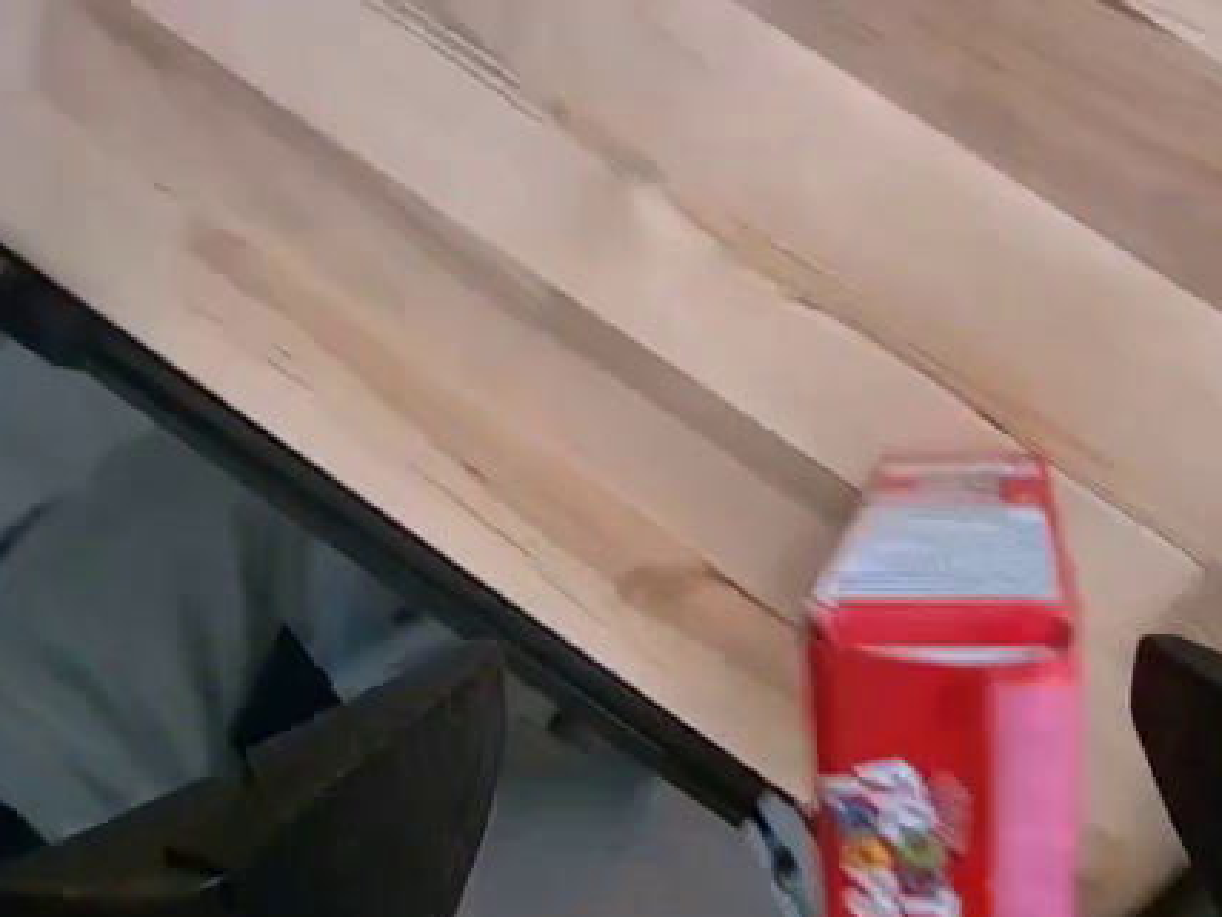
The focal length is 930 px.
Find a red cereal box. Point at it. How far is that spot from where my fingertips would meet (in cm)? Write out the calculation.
Where the fingertips would meet: at (832, 674), depth ~ 10.9 cm
Red cereal box: at (943, 661), depth ~ 14.0 cm
Forward = object depth - fingertip depth = 14.0 - 10.9 = 3.1 cm
Right of the fingertips ~ 2.0 cm
Down from the fingertips ~ 0.3 cm
Distance = sqrt(forward**2 + right**2 + down**2) = sqrt(3.1**2 + 2.0**2 + 0.3**2) = 3.7 cm
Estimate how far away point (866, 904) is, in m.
0.152
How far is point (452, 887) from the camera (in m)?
0.092
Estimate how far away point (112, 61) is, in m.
0.283
